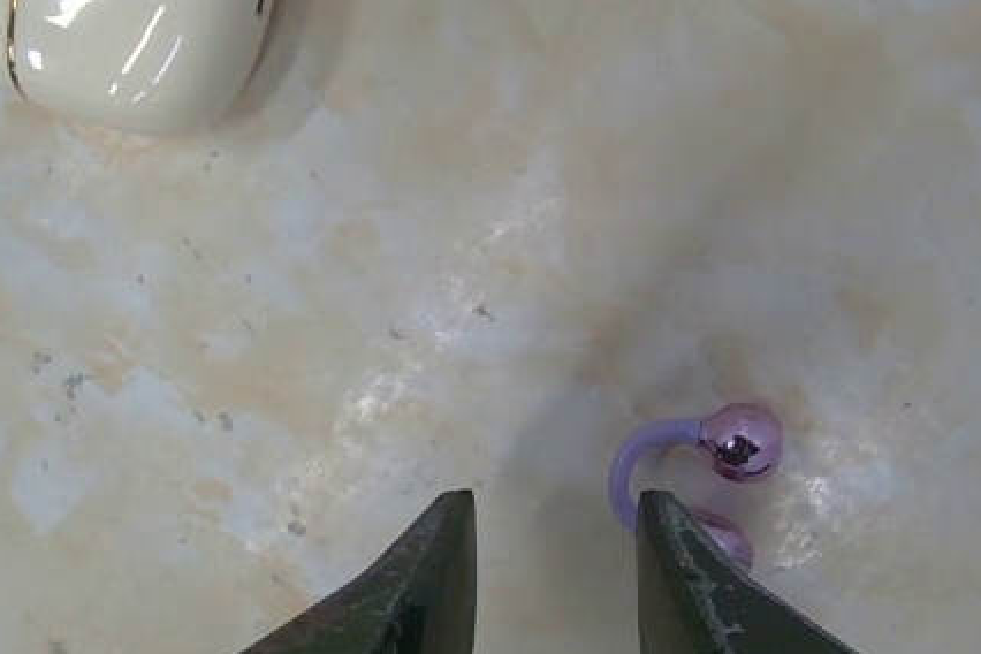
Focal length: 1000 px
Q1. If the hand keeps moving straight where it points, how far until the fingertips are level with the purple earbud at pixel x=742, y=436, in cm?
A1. Approximately 1.7 centimetres.

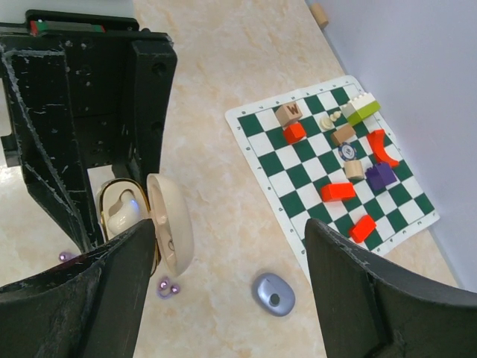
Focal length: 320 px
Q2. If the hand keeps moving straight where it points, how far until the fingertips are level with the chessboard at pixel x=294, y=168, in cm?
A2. Approximately 28.8 centimetres.

